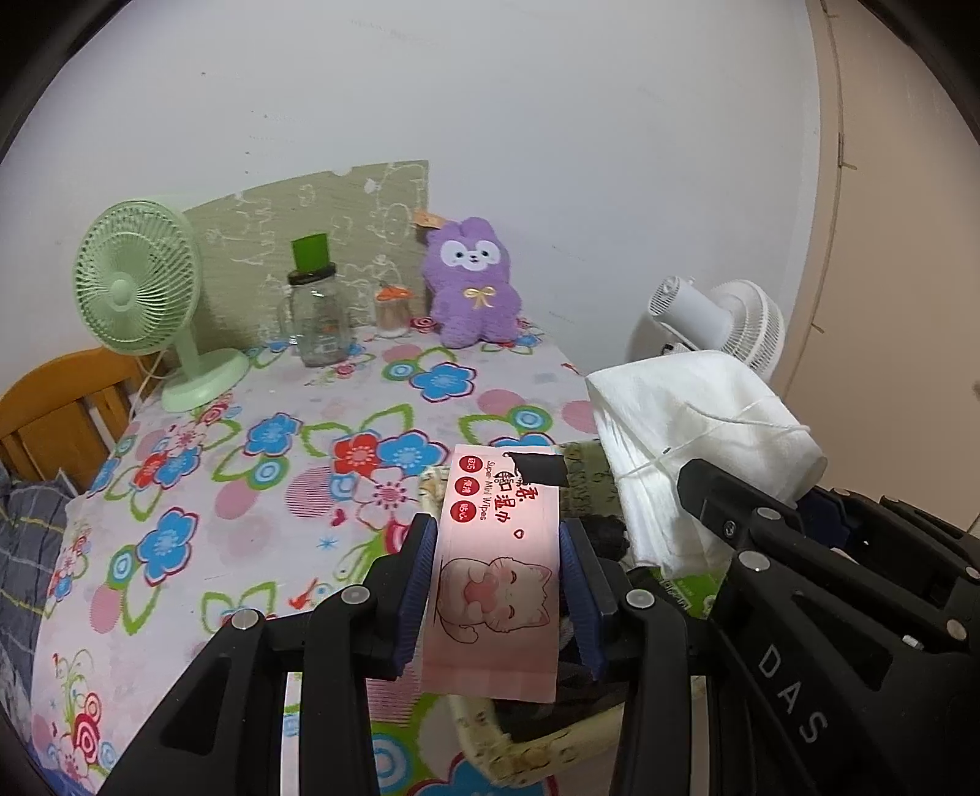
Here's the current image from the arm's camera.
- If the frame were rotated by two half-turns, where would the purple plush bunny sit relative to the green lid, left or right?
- Right.
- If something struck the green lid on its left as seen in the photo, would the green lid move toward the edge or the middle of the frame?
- The middle.
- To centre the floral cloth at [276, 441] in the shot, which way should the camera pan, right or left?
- Left.
